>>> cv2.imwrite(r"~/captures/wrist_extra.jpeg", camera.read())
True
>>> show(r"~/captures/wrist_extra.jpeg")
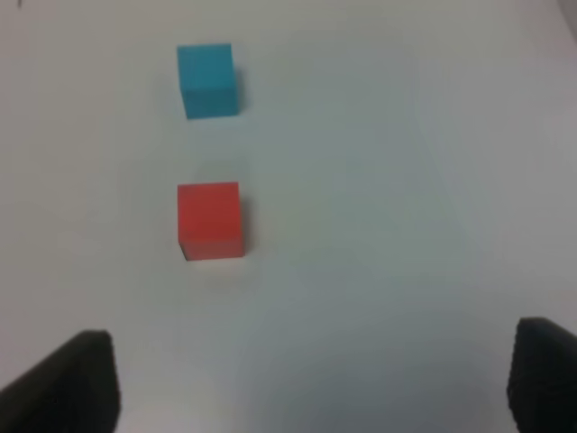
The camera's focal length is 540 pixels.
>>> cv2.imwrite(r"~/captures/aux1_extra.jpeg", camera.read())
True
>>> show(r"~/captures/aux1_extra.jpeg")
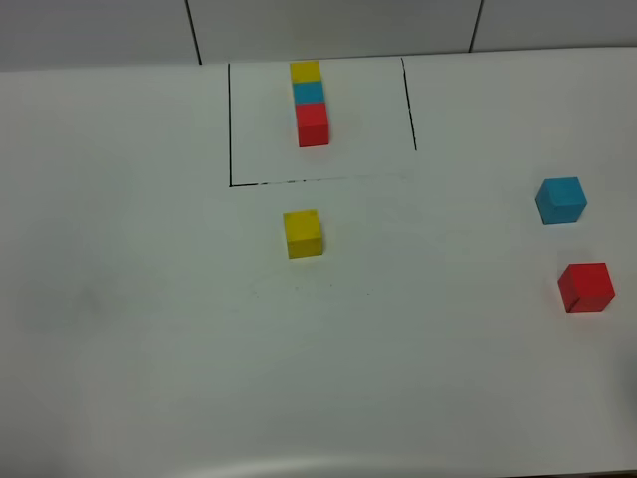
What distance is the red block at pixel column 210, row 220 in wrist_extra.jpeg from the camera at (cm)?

33.4

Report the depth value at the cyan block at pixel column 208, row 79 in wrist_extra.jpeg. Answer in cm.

38.3

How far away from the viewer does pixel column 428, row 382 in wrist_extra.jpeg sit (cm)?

33.7

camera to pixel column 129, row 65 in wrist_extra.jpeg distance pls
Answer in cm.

43.5

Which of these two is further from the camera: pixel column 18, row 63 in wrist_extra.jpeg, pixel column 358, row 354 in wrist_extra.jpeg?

pixel column 18, row 63 in wrist_extra.jpeg

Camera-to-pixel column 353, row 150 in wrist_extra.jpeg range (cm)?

40.8

